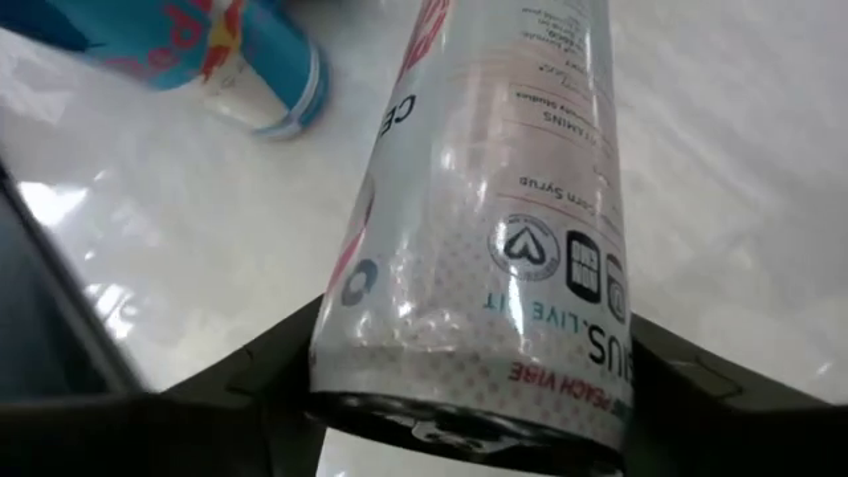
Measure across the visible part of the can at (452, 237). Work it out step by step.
Physical span ≈ 5.0 cm
Endpoints: (346, 237), (623, 237)
Span in the image = 623 − 346 = 277 px
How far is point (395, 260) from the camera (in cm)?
7.0
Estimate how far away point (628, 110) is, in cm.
16.3
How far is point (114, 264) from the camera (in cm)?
23.6
